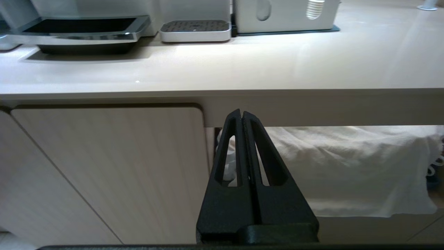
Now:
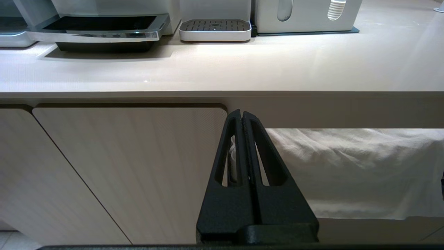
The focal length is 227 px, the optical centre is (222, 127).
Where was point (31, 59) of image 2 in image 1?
[13, 61]
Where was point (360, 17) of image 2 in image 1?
[342, 15]
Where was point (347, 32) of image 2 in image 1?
[327, 30]
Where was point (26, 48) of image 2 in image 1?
[9, 51]
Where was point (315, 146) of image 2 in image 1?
[300, 144]
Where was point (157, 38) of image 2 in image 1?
[135, 39]
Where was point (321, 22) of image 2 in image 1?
[301, 21]
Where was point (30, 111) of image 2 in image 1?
[9, 112]
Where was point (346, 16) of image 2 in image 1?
[325, 15]
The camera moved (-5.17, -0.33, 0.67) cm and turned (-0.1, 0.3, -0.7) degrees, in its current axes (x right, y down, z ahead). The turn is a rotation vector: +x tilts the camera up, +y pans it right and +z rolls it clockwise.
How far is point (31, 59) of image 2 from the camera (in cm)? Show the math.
Match in image 1: (13, 61)
Lens distortion: small
Without the rotation = (13, 61) rotated by (0.1, -0.3, 0.7) degrees = (12, 58)
Shift in x = 12 - 31 = -19 px
Pixels from centre = 12 - 222 = -210 px
Depth = (focal length · move right - pixels from centre · move ahead) / shift = (227 · (-5.17) - (-210) · 0.67) / (-19) = (-1173.59 - (-140.7)) / (-19) = -1032.89 / (-19) = 54.4 cm
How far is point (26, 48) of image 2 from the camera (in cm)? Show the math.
Match in image 1: (9, 51)
Lens distortion: small
Without the rotation = (9, 51) rotated by (0.1, -0.3, 0.7) degrees = (8, 48)
Shift in x = 8 - 26 = -18 px
Pixels from centre = 8 - 222 = -214 px
Depth = (focal length · move right - pixels from centre · move ahead) / shift = (227 · (-5.17) - (-214) · 0.67) / (-18) = (-1173.59 - (-143.38)) / (-18) = -1030.21 / (-18) = 57.2 cm
